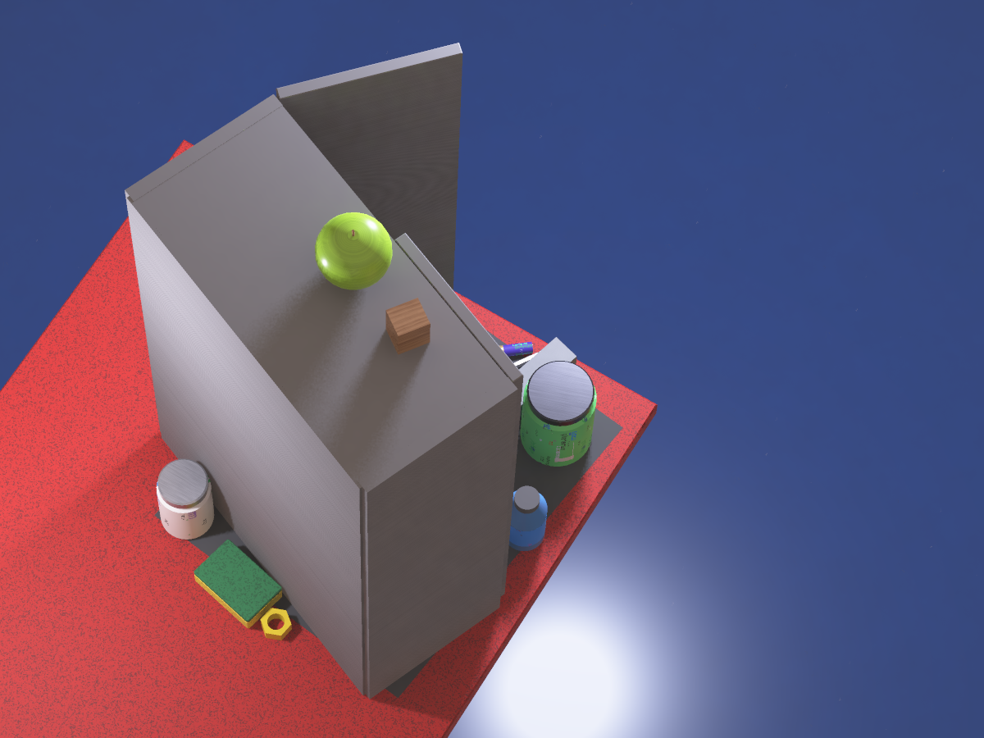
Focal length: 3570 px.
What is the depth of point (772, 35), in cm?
546.4
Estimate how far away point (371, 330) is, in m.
3.663
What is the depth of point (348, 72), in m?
3.786
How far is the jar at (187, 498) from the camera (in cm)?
416.5
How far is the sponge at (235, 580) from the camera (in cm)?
433.8
